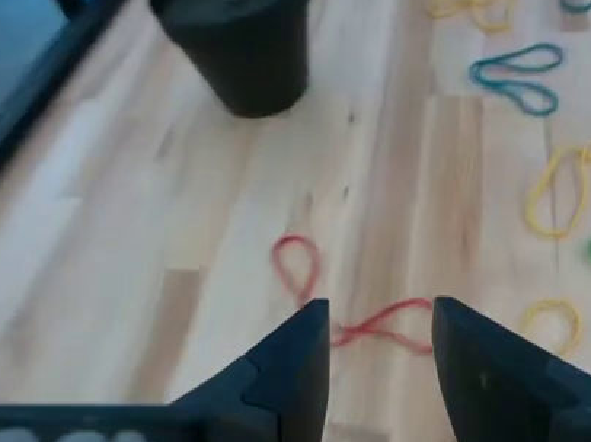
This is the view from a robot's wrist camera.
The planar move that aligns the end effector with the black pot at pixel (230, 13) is nine centimetres to the left and nine centimetres up.
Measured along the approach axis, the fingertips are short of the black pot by twenty-seven centimetres.
